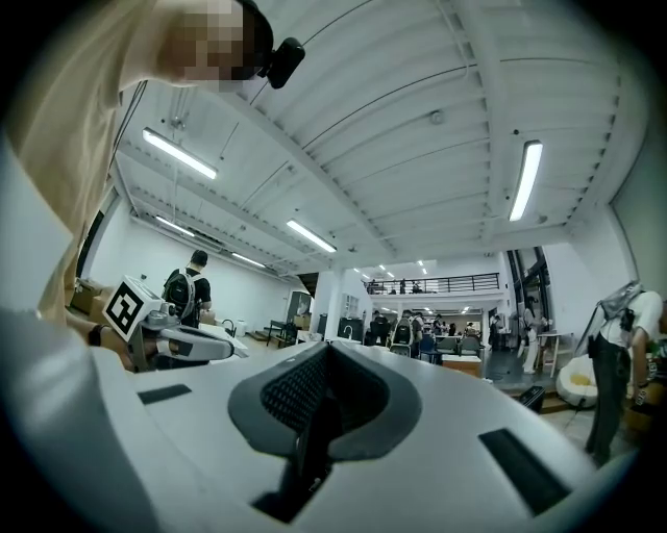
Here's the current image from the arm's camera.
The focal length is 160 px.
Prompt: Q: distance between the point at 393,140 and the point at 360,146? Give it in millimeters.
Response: 370 millimeters

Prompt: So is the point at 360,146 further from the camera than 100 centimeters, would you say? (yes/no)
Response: yes

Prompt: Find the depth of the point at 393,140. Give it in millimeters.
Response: 1362 millimeters

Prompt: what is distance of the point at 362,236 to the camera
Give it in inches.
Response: 129.4 inches

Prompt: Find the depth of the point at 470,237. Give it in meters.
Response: 2.595 meters

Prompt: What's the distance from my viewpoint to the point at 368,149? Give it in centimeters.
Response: 152.6 centimeters

